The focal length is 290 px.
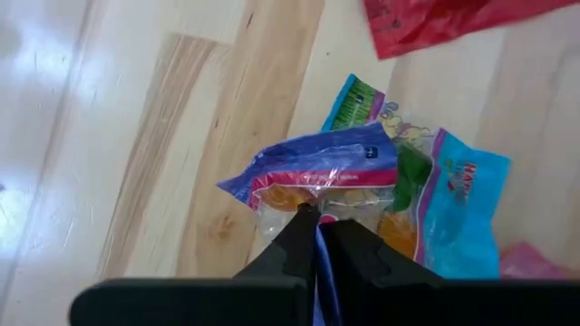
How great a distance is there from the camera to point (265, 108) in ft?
0.518

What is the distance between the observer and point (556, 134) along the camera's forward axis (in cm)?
13.5

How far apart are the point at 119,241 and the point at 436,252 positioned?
0.170m

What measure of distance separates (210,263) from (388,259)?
119mm

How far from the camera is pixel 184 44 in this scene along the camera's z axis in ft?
0.548

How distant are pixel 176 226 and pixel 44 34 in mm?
148

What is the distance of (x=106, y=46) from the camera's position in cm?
17.5

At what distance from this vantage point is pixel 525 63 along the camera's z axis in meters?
0.138

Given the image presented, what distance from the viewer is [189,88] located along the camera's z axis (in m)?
0.165

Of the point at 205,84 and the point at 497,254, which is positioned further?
the point at 205,84

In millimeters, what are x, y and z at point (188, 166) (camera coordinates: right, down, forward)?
(-58, 0, 163)

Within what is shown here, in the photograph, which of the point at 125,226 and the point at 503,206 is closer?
the point at 503,206

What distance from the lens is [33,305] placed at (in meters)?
0.174

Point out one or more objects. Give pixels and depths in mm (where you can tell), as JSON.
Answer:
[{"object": "wooden table", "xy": [137, 136], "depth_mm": 169}, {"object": "purple-multicolour candy", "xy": [317, 167]}]

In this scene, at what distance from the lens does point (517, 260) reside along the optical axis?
0.432 feet

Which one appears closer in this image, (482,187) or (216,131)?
(482,187)

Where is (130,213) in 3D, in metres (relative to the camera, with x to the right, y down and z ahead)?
(-0.093, 0.027, 0.167)

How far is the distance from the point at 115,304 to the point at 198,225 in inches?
5.11
